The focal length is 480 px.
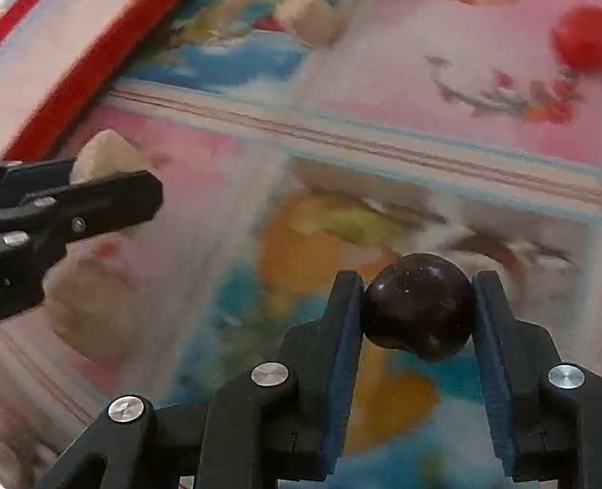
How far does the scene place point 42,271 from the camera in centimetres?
12.0

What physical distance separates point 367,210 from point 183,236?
0.253 feet

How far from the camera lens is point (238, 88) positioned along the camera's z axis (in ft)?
0.735

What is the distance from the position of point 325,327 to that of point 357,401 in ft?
0.190

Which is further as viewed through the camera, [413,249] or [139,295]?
[139,295]

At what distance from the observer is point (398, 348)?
11.3cm

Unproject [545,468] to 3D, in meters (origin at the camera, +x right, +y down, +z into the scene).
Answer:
(0.037, 0.039, 0.066)

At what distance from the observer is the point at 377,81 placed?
0.651ft

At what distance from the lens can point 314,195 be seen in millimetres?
183

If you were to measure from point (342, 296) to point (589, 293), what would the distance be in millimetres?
85

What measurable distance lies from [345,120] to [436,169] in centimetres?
4.6

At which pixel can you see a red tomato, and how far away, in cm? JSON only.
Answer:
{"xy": [592, 37], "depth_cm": 14.9}

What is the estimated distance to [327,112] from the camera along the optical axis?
199mm

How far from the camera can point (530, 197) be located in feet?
0.505

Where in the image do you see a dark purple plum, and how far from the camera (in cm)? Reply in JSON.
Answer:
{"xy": [419, 313], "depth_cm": 10.7}

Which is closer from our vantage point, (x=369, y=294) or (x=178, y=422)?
(x=178, y=422)

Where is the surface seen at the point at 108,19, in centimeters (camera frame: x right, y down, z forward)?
(-14.6, -15.1, 29.9)

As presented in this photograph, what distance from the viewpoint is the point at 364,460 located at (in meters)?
0.136

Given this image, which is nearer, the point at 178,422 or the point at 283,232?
the point at 178,422
